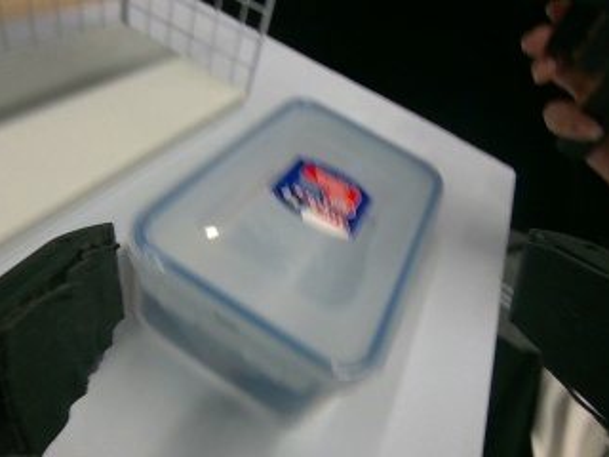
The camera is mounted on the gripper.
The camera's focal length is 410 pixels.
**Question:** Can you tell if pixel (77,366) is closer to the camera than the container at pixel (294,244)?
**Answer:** Yes

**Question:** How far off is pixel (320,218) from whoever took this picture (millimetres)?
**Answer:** It's roughly 216 millimetres from the lens.

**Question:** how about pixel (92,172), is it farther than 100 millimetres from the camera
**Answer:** Yes

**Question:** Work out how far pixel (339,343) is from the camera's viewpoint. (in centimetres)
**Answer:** It's about 17.1 centimetres away.

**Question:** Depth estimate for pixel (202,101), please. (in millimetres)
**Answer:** Pixel (202,101) sits about 356 millimetres away.

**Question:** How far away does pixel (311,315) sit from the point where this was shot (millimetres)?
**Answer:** 176 millimetres from the camera.

